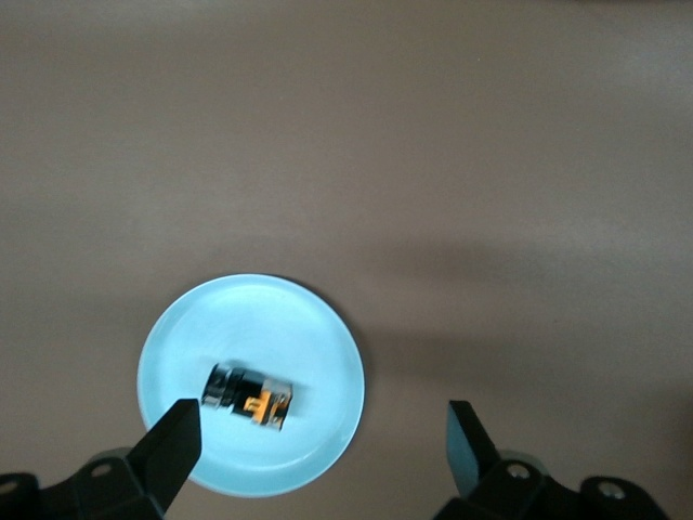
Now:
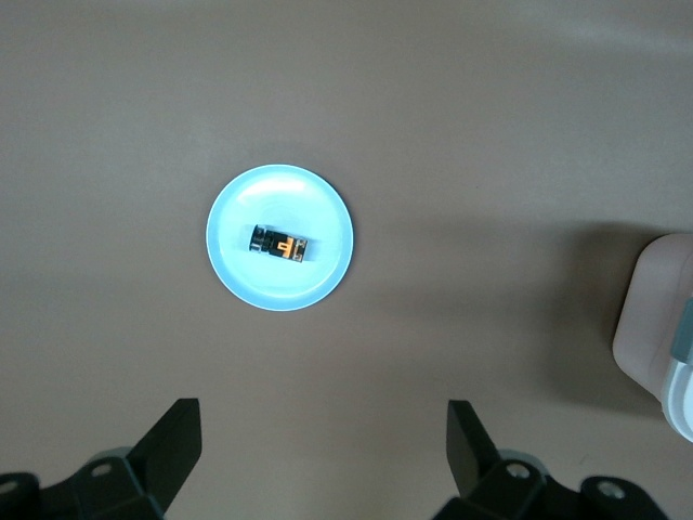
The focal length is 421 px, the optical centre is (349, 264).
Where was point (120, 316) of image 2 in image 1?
hidden
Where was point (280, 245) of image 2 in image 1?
[250, 402]
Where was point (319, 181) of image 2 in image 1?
[315, 300]
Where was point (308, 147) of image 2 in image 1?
[299, 246]
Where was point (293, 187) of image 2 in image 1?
[275, 307]
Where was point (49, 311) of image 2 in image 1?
out of view
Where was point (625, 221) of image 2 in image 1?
out of view
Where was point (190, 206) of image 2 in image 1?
[119, 328]
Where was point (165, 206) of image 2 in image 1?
[81, 327]
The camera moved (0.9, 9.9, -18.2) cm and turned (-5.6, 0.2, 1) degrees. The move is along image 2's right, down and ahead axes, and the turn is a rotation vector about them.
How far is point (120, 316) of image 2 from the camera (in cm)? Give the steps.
Same point in image 1: hidden, so can't triangulate
Estimated depth: about 56.8 cm
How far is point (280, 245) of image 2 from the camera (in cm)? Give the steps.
Same point in image 1: (250, 402)
Lens distortion: small
Without the rotation = (250, 402) rotated by (5.6, -0.2, -1) degrees = (253, 359)
Disparity in y = 359 - 245 = 114 px
Pixels from centre = 359 - 264 = 95 px
Depth = (focal length * move down - pixels from centre * move ahead) / disparity = (421 * 9.9 - 95 * (-18.2)) / 114 = (4167.9 - (-1729)) / 114 = 5896.9 / 114 = 51.7 cm
